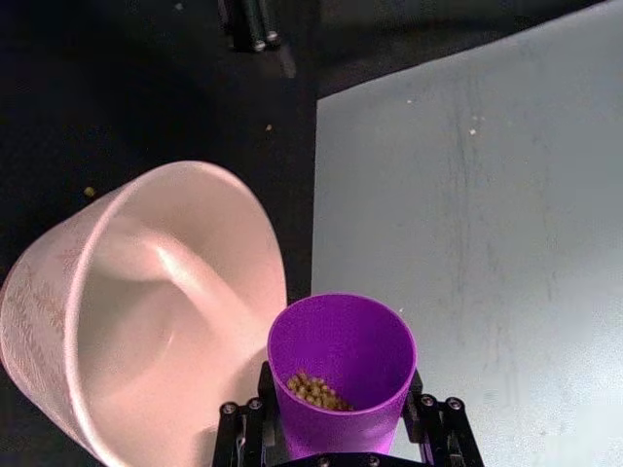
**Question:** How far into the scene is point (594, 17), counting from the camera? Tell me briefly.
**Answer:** Estimated at 66.5 cm.

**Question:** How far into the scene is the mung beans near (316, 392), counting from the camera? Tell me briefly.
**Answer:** Estimated at 16.6 cm.

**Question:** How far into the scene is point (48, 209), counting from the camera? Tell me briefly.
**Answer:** Estimated at 18.5 cm.

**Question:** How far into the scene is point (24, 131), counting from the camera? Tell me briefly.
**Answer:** Estimated at 17.9 cm.

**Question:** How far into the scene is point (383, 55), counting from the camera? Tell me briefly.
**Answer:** Estimated at 70.1 cm.

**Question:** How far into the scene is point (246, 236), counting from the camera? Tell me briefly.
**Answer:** Estimated at 21.9 cm.

